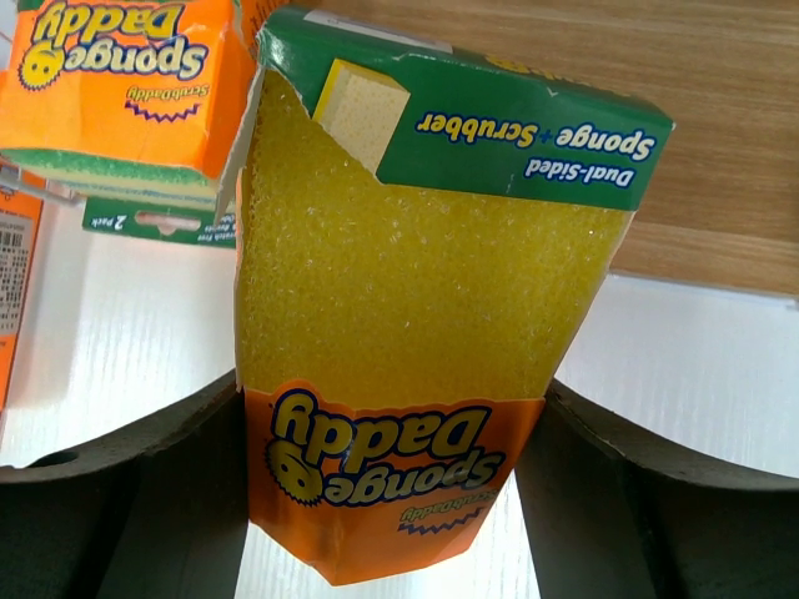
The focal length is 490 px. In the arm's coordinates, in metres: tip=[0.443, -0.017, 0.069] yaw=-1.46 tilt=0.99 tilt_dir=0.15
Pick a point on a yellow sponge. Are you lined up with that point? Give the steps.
Yellow sponge: at (395, 296)
Going straight down, the gripper lands at: (387, 369)
Error right in the image ≈ 0.007 m
Error up in the image ≈ 0.013 m
Image right, in the arm's axes = (cos(yaw), sin(yaw)) = (cos(-1.46), sin(-1.46)) = (0.111, -0.994)
Image up, in the arm's axes = (-sin(yaw), cos(yaw)) = (0.994, 0.111)
Move = error right * image right + error up * image up = 0.007 * (0.111, -0.994) + 0.013 * (0.994, 0.111) = (0.014, -0.006) m
Target = tip + move = (0.443, -0.017) + (0.014, -0.006) = (0.457, -0.023) m
Length of the move = sqrt(0.014^2 + (-0.006)^2) = 0.015 m
Lined up (within 0.02 m)? 0.015 < 0.02, so yes
